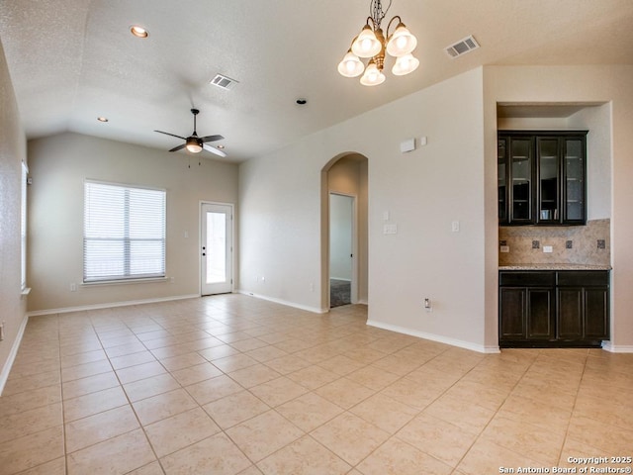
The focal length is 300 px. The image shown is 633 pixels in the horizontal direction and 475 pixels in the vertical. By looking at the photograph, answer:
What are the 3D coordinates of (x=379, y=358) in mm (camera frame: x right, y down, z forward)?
(685, 1321, 3260)

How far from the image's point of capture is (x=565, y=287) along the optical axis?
3.50m

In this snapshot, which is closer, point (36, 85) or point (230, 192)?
point (36, 85)

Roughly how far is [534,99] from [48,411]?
559 centimetres

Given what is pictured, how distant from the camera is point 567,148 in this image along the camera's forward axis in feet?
12.5

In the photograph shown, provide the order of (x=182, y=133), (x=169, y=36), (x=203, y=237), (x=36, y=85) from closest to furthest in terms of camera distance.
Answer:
1. (x=169, y=36)
2. (x=36, y=85)
3. (x=182, y=133)
4. (x=203, y=237)

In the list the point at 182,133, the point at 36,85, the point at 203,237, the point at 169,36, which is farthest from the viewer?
the point at 203,237

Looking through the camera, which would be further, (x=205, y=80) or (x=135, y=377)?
(x=205, y=80)

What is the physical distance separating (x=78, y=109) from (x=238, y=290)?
187 inches

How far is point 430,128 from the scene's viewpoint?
387 cm

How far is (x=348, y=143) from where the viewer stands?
4.90 metres

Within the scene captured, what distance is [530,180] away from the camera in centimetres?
380

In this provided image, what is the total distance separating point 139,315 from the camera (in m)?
5.16

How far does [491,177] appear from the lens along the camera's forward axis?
11.3ft

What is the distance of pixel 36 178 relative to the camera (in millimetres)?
5051

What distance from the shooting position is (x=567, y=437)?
1929mm

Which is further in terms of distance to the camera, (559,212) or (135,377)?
(559,212)

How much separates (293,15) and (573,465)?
3.71 meters

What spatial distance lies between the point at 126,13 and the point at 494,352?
4.90m

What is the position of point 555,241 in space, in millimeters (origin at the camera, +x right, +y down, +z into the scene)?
(3223, 60, 4035)

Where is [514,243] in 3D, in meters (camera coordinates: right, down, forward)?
(2.70, 0.09, 4.07)

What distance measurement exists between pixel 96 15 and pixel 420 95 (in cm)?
354

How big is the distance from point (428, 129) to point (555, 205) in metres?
1.87
